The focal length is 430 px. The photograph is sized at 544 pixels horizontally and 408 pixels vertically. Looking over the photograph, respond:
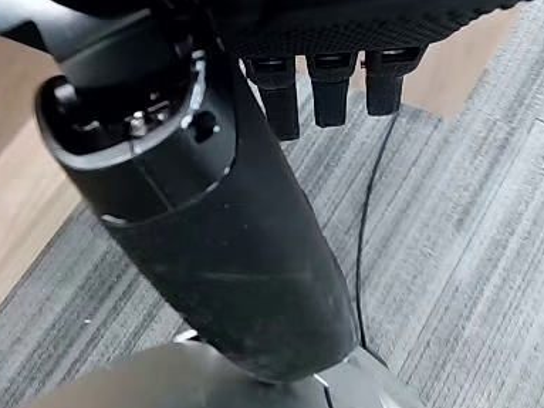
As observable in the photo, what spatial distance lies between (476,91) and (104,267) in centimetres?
54.3

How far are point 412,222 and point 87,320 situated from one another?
0.427m

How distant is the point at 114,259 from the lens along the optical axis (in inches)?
22.37

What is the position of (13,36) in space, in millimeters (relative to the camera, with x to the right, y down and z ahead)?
(-34, -22, 55)

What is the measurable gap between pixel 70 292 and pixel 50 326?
46 millimetres

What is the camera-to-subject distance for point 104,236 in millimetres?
577

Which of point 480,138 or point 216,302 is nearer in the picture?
point 216,302

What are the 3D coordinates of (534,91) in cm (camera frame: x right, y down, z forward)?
(34.7, -14.8, 54.5)

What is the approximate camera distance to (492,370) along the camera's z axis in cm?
48.7

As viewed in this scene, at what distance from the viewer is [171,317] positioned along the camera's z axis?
1.783ft

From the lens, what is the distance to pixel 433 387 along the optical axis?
0.490m

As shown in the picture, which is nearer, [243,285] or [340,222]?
[243,285]

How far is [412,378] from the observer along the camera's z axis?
49.5 centimetres

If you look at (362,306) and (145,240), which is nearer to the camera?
(145,240)

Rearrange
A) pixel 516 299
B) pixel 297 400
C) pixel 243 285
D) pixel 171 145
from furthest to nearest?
pixel 516 299 → pixel 297 400 → pixel 243 285 → pixel 171 145

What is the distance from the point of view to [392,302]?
51.4 centimetres

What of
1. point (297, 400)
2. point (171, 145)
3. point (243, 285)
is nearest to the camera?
point (171, 145)

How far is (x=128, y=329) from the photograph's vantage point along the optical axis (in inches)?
21.54

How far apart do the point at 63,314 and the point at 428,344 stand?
17.69 inches

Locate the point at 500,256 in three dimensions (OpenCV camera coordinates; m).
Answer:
(0.273, 0.062, 0.509)

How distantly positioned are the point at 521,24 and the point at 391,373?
1.608 feet

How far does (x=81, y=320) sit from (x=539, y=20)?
0.728m

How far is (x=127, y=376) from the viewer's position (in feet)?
0.408
